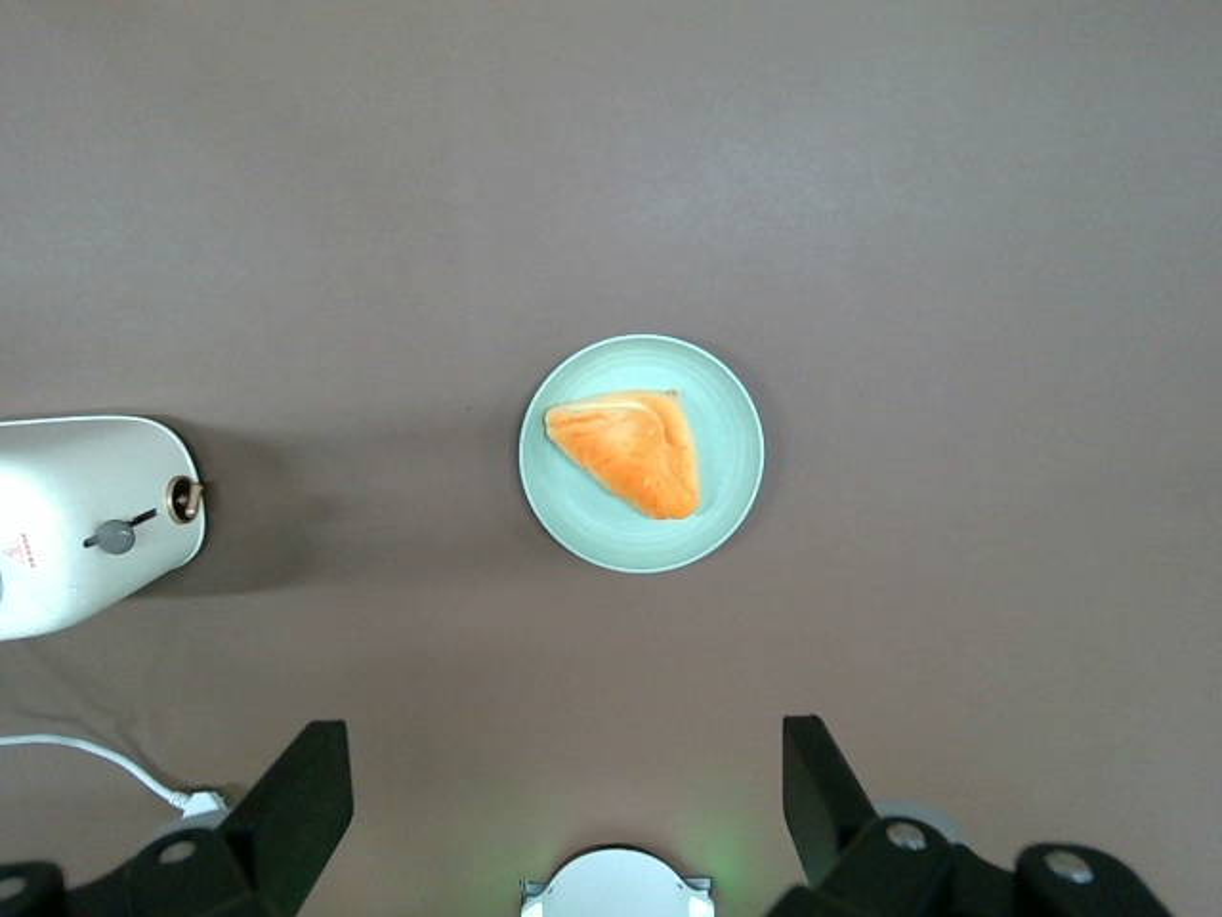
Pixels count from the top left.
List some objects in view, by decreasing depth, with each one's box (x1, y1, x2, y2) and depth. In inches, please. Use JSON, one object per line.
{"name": "light green plate", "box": [519, 334, 764, 573], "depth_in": 23.9}
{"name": "triangular bread pastry", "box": [544, 392, 699, 520], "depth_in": 22.9}
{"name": "white toaster", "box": [0, 416, 204, 640], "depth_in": 19.7}

